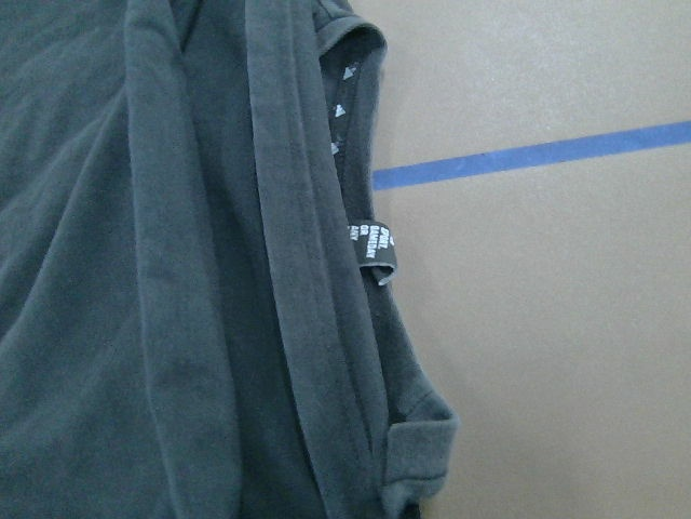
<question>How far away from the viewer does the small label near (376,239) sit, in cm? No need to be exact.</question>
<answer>It's roughly 20 centimetres from the lens.</answer>
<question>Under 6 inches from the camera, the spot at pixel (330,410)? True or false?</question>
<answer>false</answer>
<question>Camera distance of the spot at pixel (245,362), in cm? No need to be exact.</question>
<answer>Roughly 19 centimetres from the viewpoint.</answer>
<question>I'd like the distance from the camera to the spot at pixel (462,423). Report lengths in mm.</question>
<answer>It's 182 millimetres away.</answer>
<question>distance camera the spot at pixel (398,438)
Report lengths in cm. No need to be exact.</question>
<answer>I'd estimate 17 centimetres.</answer>
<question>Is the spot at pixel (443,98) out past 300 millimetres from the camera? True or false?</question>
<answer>false</answer>
